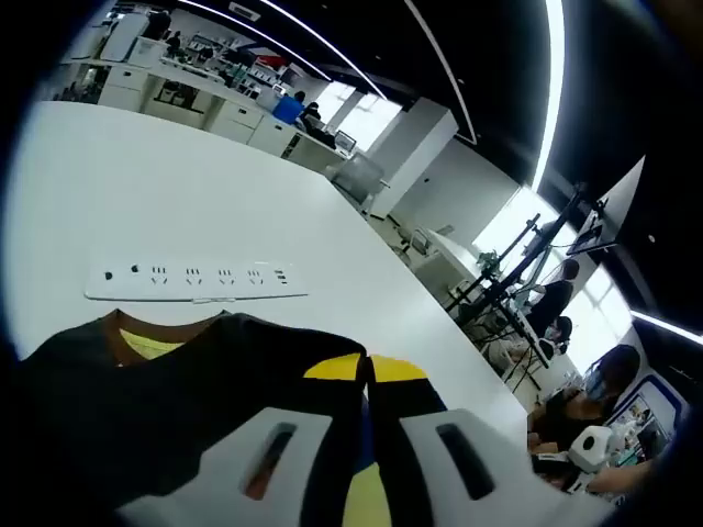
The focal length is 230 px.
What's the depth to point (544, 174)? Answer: Looks like 288 cm.
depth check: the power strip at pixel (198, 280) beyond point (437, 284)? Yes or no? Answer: no
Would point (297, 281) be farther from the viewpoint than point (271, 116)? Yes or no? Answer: no
